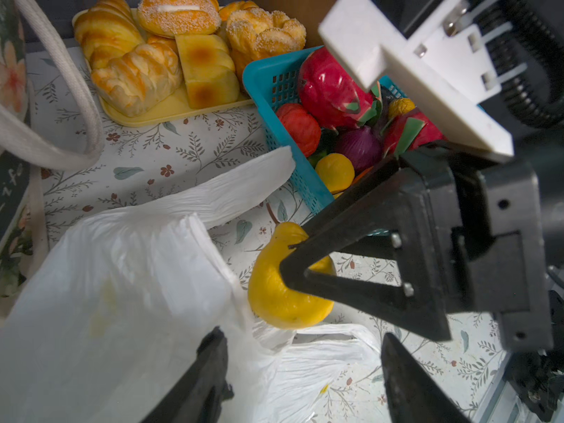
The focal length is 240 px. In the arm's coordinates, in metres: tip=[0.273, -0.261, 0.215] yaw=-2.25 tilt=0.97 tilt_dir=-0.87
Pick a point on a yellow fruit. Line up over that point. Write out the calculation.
Yellow fruit: at (289, 309)
Spot straight below the gripper: (254, 345)
Offset right in the picture: about 0.003 m
Offset up in the picture: about 0.017 m
Picture right, in the arm's axes = (cos(yaw), sin(yaw)) = (cos(-2.25), sin(-2.25)) = (-0.628, -0.778)
Picture up, in the arm's axes = (-sin(yaw), cos(yaw)) = (0.778, -0.628)
Move = offset right * picture right + offset up * picture up = 0.003 * (-0.628, -0.778) + 0.017 * (0.778, -0.628) = (0.011, -0.013) m
New position = tip + move = (0.273, -0.261) + (0.011, -0.013) = (0.284, -0.274) m
Length of the move = sqrt(0.011^2 + (-0.013)^2) = 0.017 m
Lined up before the move (within 0.02 m)? 0.017 < 0.02, so yes
